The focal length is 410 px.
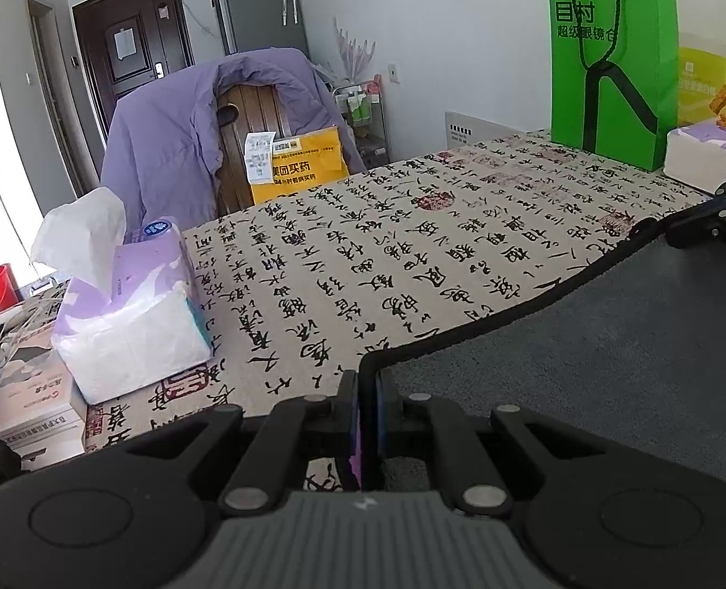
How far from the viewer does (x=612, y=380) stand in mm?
182

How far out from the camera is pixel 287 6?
228.8 cm

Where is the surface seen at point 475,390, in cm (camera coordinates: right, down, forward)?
(5.1, 4.4, 17.7)

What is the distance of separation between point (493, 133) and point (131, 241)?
122.7cm

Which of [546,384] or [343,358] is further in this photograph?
[343,358]

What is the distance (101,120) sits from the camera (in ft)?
11.092

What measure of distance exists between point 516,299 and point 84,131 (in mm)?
4239

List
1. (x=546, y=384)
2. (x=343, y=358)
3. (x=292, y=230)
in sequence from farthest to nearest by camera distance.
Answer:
1. (x=292, y=230)
2. (x=343, y=358)
3. (x=546, y=384)

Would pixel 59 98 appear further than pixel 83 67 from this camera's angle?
No

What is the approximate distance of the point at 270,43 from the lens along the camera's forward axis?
2.426m

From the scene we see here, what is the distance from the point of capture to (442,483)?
64 mm

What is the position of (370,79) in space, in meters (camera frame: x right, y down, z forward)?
(0.037, -1.097, 1.883)

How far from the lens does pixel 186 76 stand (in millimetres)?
697

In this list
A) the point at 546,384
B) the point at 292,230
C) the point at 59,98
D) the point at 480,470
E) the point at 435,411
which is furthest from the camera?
the point at 59,98

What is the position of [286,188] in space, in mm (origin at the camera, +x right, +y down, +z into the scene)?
(-127, -176, 655)

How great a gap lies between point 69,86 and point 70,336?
4.028 m

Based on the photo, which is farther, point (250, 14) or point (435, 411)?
point (250, 14)

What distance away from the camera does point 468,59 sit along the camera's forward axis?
3.868ft

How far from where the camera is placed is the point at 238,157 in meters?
0.796

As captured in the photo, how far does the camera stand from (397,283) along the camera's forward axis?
0.988 ft

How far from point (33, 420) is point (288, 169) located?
0.542 meters

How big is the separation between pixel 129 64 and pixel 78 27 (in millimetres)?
817

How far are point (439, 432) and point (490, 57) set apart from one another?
4.348ft
